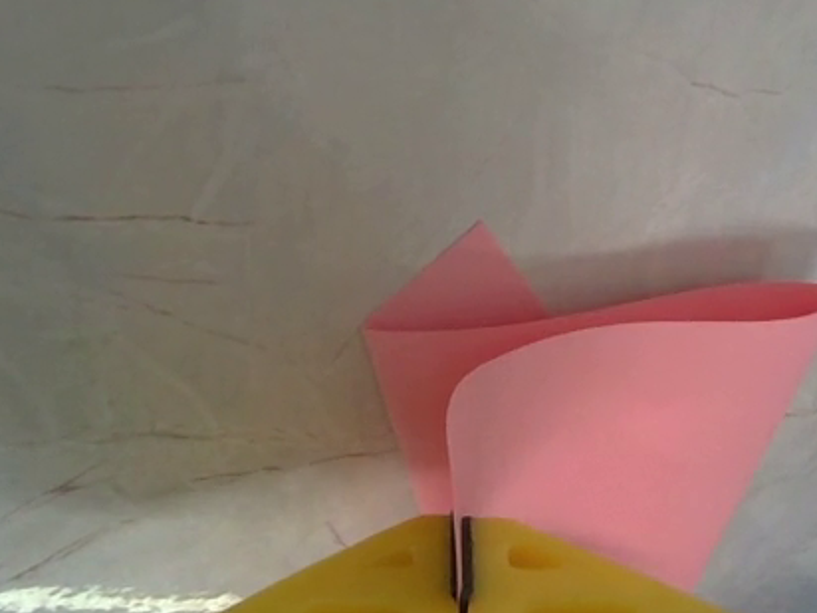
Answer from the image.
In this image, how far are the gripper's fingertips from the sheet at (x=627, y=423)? The straight-line distance between the gripper tips and the sheet at (x=627, y=423) is 37 mm.
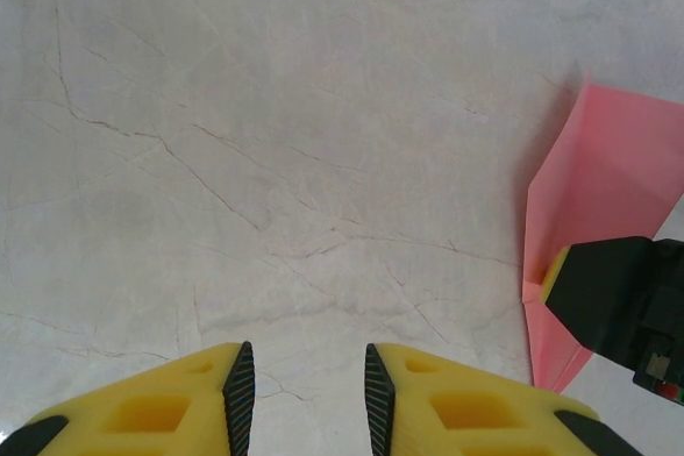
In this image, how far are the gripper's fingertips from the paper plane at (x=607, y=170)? The straight-line distance between the gripper tips and the paper plane at (x=607, y=170) is 279 mm.
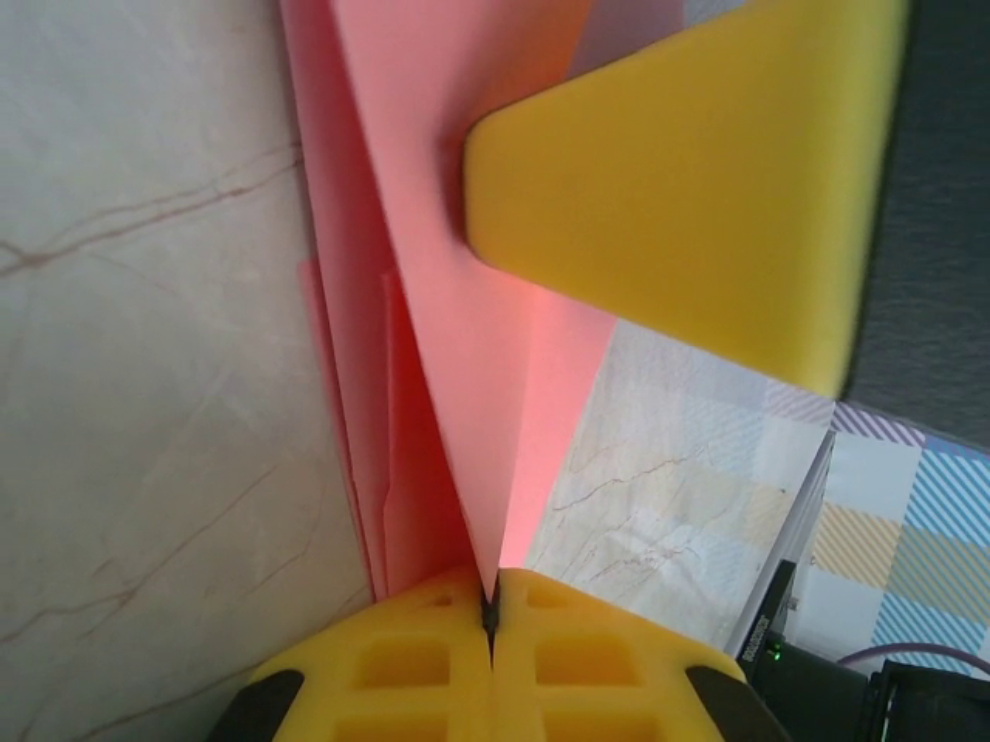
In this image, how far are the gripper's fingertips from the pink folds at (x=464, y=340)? The straight-line distance between the gripper tips and the pink folds at (x=464, y=340) is 42 mm.
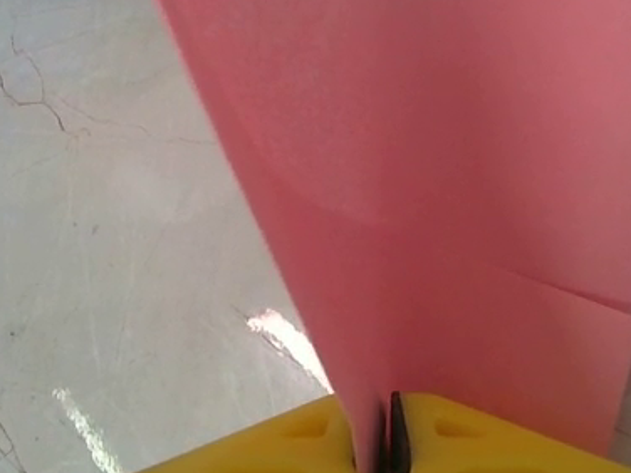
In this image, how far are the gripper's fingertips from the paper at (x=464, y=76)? The straight-line distance between the gripper tips and the paper at (x=464, y=76) is 51 mm.
